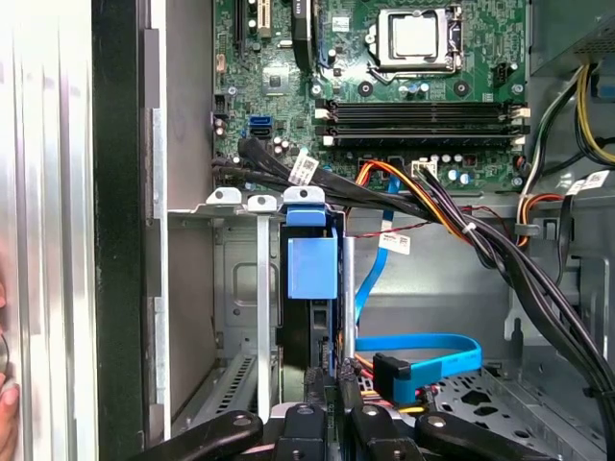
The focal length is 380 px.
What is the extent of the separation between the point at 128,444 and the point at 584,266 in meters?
0.324

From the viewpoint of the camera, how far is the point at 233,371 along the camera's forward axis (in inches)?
10.85

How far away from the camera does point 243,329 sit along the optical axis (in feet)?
1.046

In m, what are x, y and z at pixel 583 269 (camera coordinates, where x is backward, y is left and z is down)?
(-0.292, -0.216, 0.026)

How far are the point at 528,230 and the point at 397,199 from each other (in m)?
0.102

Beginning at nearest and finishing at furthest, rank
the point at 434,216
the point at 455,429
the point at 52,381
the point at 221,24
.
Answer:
the point at 455,429 → the point at 434,216 → the point at 221,24 → the point at 52,381

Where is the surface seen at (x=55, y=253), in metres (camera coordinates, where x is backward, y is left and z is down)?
(-0.329, 0.219, 0.015)

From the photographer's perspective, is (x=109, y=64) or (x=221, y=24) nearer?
(x=109, y=64)

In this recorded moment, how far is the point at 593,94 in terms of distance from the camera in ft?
0.991

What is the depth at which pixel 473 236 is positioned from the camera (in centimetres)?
24.0

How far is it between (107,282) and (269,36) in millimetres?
235

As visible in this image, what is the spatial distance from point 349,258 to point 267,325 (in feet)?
0.154

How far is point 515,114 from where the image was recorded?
0.920 feet

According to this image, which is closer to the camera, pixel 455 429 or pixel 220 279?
pixel 455 429

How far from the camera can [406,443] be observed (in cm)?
9.0

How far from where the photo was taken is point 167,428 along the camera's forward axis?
0.157 m

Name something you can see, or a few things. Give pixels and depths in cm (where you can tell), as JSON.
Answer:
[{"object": "blue flat cable", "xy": [450, 364]}, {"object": "disk", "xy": [306, 331], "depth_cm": 16.8}]

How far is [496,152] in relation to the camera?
0.975 ft
